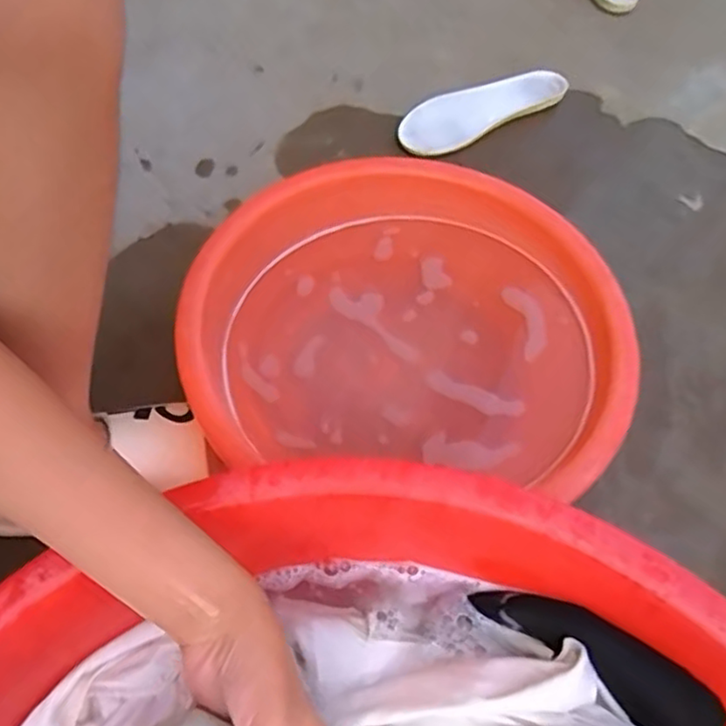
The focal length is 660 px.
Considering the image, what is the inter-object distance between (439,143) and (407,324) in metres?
0.337

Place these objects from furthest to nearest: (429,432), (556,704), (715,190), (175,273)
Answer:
(715,190), (175,273), (429,432), (556,704)

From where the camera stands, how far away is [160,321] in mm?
659

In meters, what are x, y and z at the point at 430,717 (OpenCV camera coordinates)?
(0.037, 0.205, 0.389)

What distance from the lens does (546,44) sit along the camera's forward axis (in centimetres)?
94.6

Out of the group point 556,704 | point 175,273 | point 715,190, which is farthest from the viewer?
point 715,190

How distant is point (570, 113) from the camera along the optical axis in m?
0.881

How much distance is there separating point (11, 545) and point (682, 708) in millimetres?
490

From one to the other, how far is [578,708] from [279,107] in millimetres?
743

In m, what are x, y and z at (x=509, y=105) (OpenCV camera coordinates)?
(0.177, -0.321, 0.846)

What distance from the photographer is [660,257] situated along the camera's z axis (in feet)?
2.498

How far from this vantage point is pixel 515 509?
1.310 ft

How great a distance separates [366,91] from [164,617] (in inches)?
29.48

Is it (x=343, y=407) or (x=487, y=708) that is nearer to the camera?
(x=487, y=708)

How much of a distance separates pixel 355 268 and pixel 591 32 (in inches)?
23.15

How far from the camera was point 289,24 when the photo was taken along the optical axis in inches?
37.43

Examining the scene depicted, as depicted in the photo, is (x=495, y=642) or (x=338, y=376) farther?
(x=338, y=376)

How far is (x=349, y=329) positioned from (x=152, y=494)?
0.303 m

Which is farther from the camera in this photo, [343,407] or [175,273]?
[175,273]

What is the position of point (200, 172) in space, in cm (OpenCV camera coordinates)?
(-19.9, -23.2, 78.4)

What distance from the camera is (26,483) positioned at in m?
0.297

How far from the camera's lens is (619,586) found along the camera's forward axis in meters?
0.401

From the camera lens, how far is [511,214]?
62.6cm
